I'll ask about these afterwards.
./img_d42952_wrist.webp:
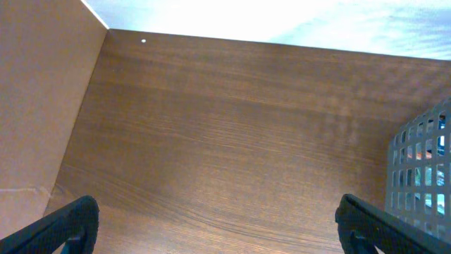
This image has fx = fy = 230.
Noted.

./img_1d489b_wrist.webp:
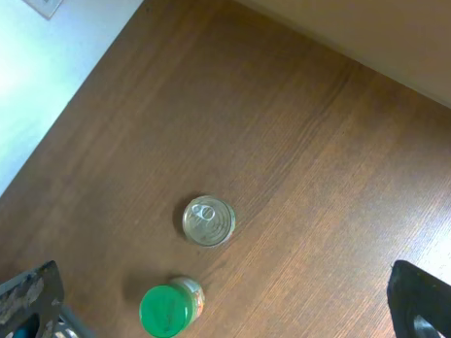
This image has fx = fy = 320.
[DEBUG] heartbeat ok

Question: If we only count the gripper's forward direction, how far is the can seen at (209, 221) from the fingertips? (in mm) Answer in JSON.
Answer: {"value_mm": 315}

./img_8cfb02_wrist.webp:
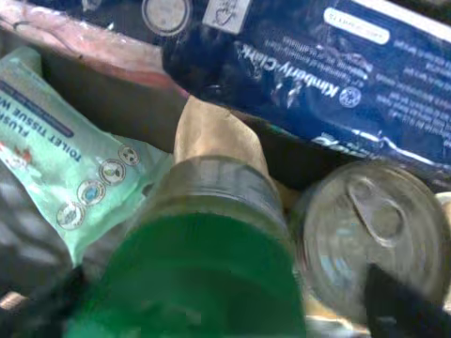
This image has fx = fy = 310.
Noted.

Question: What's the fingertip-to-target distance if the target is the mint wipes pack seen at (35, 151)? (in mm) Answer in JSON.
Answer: {"value_mm": 119}

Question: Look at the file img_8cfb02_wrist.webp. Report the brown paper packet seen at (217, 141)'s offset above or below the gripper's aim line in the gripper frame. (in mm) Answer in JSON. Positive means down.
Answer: {"down_mm": -25}

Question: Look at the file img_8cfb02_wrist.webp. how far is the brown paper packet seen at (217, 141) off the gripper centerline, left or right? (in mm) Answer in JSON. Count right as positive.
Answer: {"right_mm": -5}

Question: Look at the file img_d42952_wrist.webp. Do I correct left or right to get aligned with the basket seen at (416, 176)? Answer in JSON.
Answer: {"value": "right"}

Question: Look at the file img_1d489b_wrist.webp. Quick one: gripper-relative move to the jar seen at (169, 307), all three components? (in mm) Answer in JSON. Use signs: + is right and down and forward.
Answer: {"right_mm": -76, "down_mm": 265, "forward_mm": 216}

